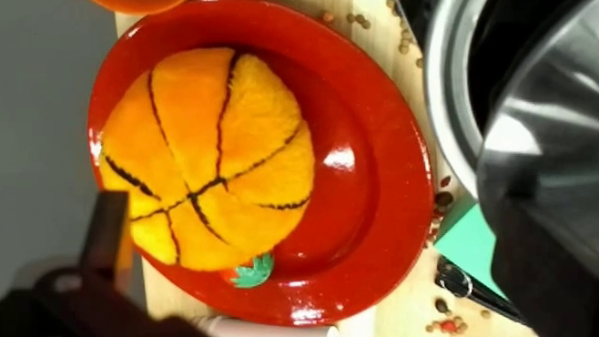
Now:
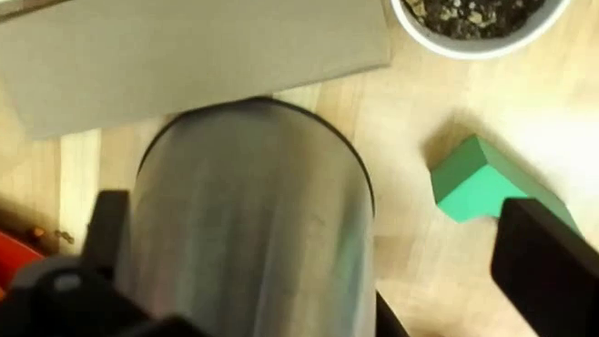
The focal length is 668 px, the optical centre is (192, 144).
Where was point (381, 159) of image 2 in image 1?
out of view
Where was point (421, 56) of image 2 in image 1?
out of view
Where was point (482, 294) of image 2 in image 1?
out of view
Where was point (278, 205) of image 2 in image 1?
out of view
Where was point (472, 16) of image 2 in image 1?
out of view
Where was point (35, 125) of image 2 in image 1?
out of view
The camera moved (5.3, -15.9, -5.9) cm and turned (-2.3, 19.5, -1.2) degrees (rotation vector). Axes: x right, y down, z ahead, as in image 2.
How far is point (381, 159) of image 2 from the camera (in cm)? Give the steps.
In image 1: out of view, so can't triangulate
Depth ≈ 41.4 cm
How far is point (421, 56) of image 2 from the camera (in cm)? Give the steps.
In image 1: out of view, so can't triangulate
Depth ≈ 38.4 cm
